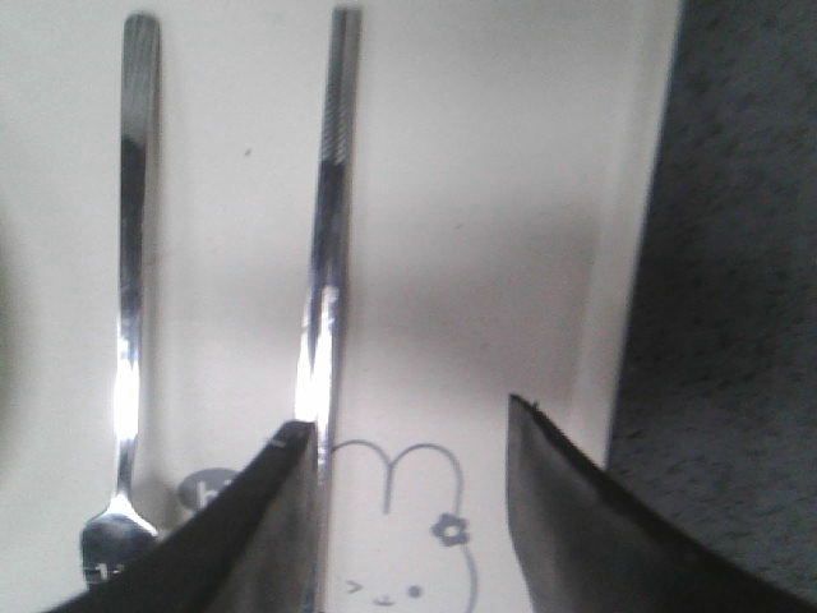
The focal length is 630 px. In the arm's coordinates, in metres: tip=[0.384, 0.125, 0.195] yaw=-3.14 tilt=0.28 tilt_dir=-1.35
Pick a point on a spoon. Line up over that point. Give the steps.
Spoon: pixel (118, 535)
Going straight down, the gripper lands at: (433, 374)
Gap right in the picture ≈ -0.093 m
Gap up in the picture ≈ -0.044 m
Picture right, in the arm's axes = (cos(yaw), sin(yaw)) = (cos(-3.14), sin(-3.14)) = (-1.000, -0.002)
Picture up, in the arm's axes = (-sin(yaw), cos(yaw)) = (0.002, -1.000)
Move = gap right · picture right + gap up · picture up = -0.093 · (-1.000, -0.002) + (-0.044) · (0.002, -1.000) = (0.093, 0.044) m
Target = tip + move = (0.384, 0.125) + (0.093, 0.044) = (0.477, 0.169) m
Distance to move = √(0.093² + 0.044²) = 0.103 m
Lined up to begin with (within 0.02 m)? 0.103 ≥ 0.02, so no
